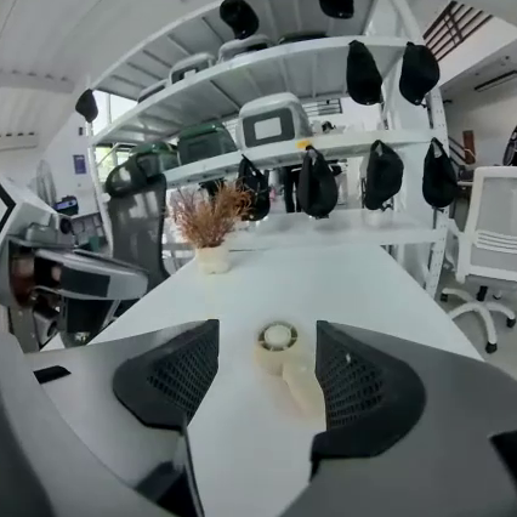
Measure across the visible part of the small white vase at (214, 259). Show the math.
Actual size ≈ 9.2 cm
Endpoints: (198, 264), (228, 256)
Size in the image = √((228 − 198)² + (264 − 256)²) = 31 px
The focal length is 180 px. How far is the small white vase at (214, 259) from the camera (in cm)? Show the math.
Distance = focal length × actual size / size in the image = 180 × 9.2 / 31 = 53.4 cm
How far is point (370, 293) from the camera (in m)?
0.319
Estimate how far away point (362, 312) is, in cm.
27.6
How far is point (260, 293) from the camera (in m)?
0.390
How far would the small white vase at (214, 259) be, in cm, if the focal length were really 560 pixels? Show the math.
Distance = focal length × actual size / size in the image = 560 × 9.2 / 31 = 166.2 cm
